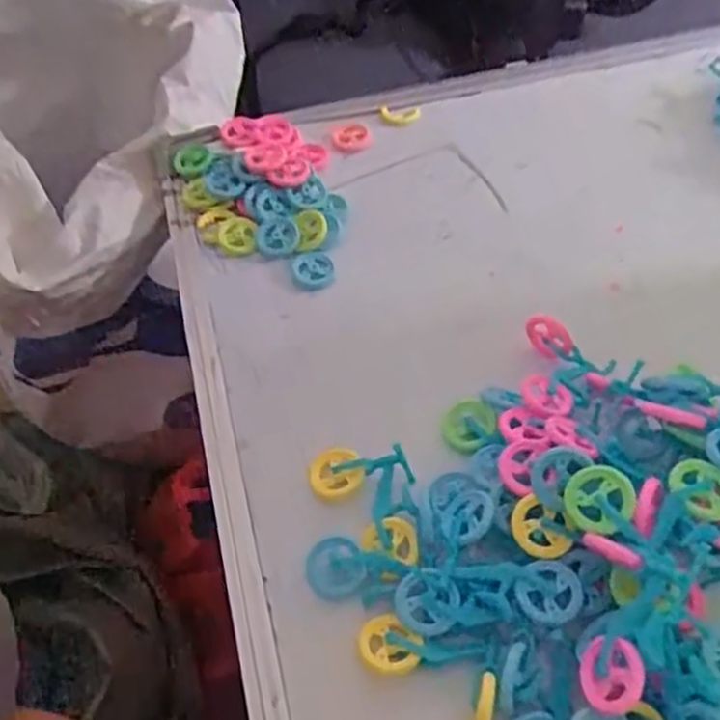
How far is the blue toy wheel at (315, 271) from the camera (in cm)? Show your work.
Endpoints: (291, 271), (334, 271)
Actual span ~ 2.8 cm
Span in the image = 334 - 291 = 43 px
Focal length ~ 770 px
Distance = focal length * actual span / span in the image = 770 * 2.8 / 43 = 50.1 cm
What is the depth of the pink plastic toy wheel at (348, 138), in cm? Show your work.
Endpoints: (330, 138), (371, 138)
Actual span ~ 3.0 cm
Span in the image = 371 - 330 = 41 px
Distance = focal length * actual span / span in the image = 770 * 3.0 / 41 = 56.3 cm
